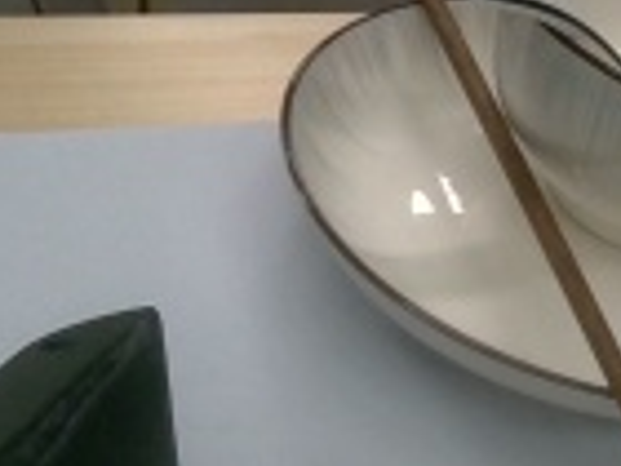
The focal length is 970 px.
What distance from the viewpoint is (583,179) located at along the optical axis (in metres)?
0.239

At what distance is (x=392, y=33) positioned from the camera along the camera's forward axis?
30.9cm

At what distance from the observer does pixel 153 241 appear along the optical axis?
26.5 centimetres

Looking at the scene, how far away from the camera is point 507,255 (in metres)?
0.262

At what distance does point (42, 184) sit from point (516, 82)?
13.0cm

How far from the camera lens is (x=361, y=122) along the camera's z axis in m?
0.291

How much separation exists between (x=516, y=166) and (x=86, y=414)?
180 mm

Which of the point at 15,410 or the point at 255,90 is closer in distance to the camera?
the point at 15,410

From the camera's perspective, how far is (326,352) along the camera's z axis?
0.240 metres

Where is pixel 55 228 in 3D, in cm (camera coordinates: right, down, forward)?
(-6.4, -0.1, 26.5)

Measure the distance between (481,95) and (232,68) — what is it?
0.136 metres

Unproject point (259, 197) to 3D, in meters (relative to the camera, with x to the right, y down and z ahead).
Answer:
(-0.013, -0.010, 0.283)

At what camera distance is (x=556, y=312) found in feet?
0.814

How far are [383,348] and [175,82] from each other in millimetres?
160

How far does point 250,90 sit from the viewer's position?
365 mm

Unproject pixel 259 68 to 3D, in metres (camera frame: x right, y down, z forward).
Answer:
(-0.017, -0.061, 0.376)

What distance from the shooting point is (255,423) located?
0.730ft

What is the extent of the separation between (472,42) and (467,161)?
4.8 centimetres

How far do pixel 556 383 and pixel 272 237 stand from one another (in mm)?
100
